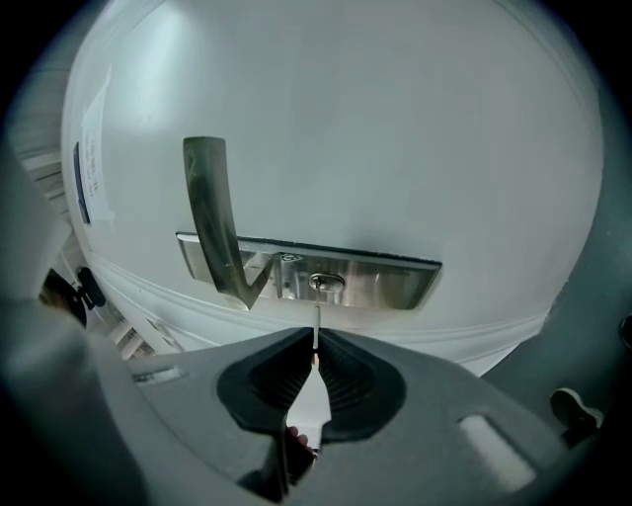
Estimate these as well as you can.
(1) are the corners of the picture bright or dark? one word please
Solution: dark
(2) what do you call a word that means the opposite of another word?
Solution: a word with the opposite meaning is called an antonym.
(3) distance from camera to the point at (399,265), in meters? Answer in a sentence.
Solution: It's 0.13 metres away.
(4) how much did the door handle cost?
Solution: i can't tell the handle's price from a photo.
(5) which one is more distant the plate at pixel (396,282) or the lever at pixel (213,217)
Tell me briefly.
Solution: Farther: the plate
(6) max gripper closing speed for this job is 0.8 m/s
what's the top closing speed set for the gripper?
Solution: 0.8 m/s
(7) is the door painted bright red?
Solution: no, the door is a pale white or grey colour.
